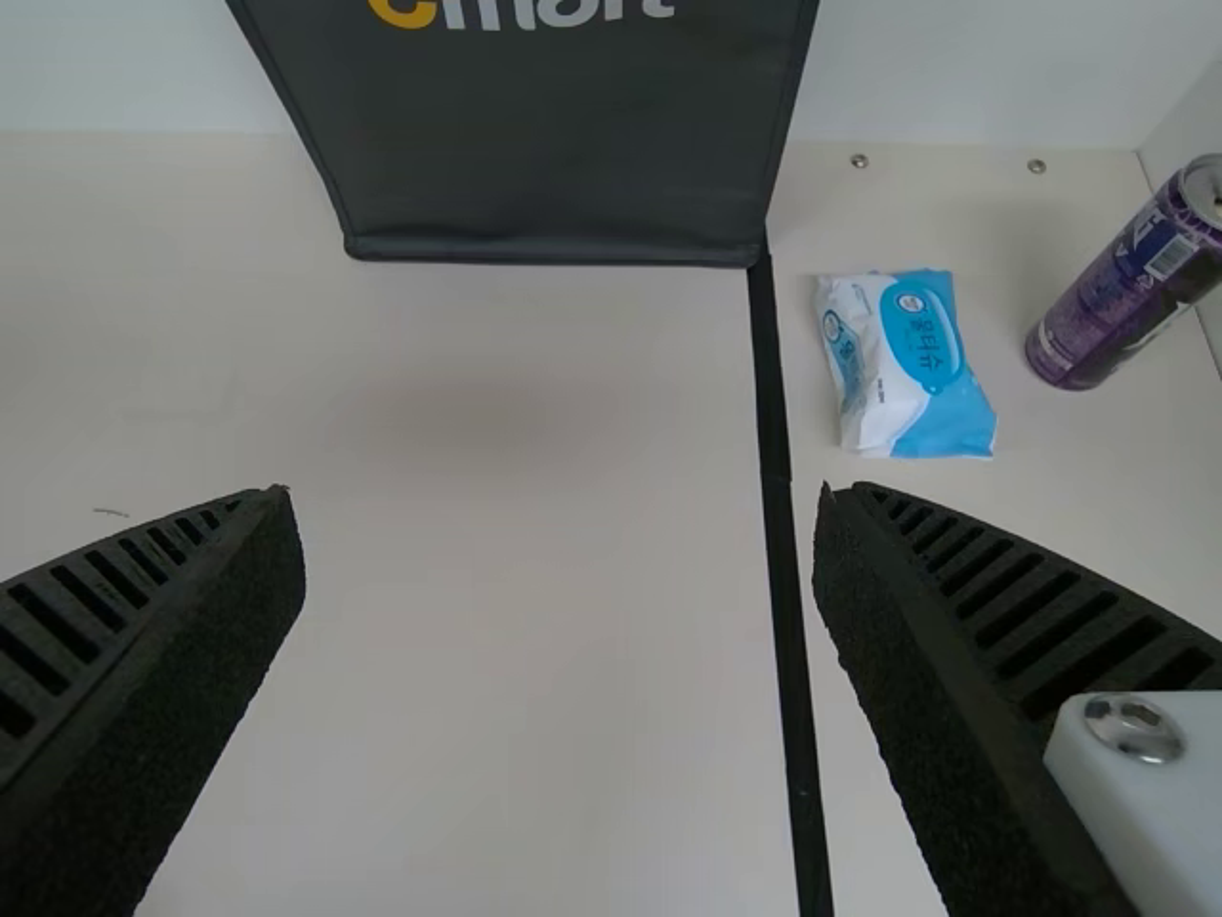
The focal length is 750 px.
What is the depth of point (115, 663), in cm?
7.4
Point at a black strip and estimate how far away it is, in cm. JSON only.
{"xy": [812, 870], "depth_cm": 38.1}
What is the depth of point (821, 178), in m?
0.580
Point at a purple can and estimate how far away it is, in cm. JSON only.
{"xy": [1159, 266], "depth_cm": 39.7}
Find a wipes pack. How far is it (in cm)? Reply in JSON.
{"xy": [913, 402], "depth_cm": 43.7}
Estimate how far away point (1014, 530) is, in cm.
46.1
